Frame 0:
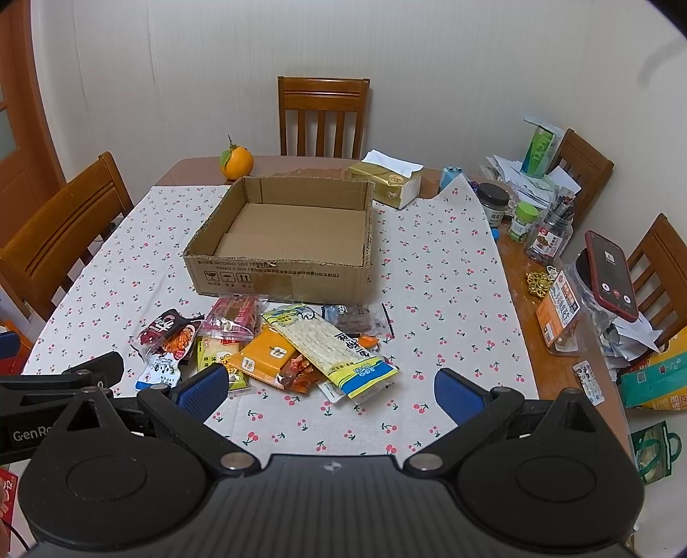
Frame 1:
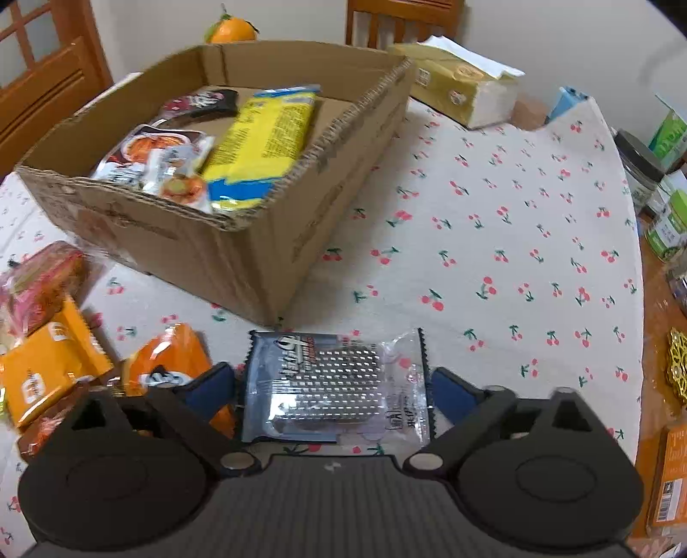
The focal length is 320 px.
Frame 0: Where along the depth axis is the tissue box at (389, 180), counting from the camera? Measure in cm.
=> Roughly 61.0 cm
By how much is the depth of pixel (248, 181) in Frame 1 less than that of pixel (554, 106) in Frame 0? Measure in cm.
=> 87.2 cm
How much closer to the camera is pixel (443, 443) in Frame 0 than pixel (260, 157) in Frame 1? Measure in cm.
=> 13.1 cm
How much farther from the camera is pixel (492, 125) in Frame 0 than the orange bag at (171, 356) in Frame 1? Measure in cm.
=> 106.4 cm
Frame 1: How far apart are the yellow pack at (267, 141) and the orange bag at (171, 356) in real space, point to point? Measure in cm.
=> Roughly 15.3 cm
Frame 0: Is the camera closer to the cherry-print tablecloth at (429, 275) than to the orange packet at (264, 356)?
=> No
